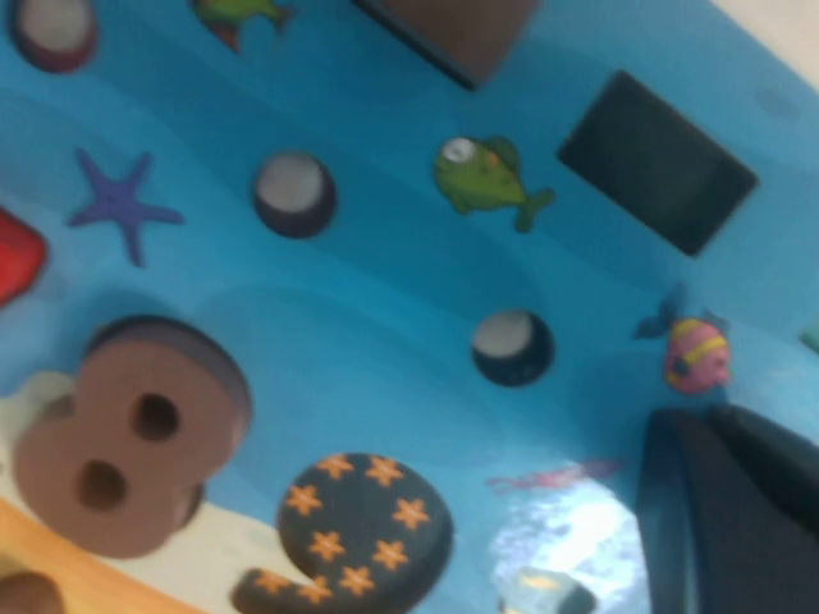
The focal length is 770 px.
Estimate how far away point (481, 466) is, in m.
0.134
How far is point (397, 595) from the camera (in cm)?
14.4
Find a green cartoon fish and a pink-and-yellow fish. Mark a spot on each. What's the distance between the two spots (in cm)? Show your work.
Green cartoon fish: pixel (476, 172), depth ≈ 11.9 cm
Pink-and-yellow fish: pixel (698, 357), depth ≈ 12.6 cm
Offset across the image ≈ 4.7 cm
Depth offset = 12.6 − 11.9 = 0.7 cm
Total distance = √(offset across the image² + depth offset²) = √(4.7² + 0.7²) = 4.8 cm
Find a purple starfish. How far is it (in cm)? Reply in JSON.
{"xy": [115, 204], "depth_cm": 12.3}
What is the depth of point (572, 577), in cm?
14.0
